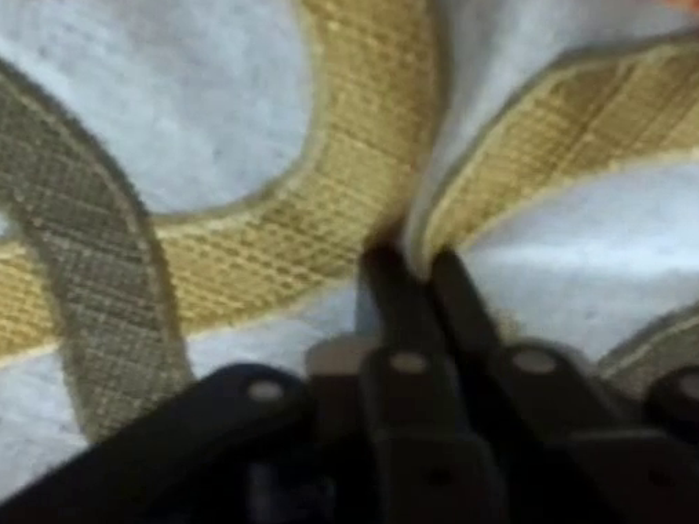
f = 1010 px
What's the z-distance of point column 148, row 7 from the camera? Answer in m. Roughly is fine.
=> 0.15 m
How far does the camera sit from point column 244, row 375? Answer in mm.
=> 121 mm
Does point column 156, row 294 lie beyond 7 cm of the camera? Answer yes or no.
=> yes
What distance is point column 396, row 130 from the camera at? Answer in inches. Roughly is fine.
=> 6 in
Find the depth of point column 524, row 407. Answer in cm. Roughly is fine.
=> 12 cm
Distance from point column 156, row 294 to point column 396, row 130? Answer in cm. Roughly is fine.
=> 5 cm
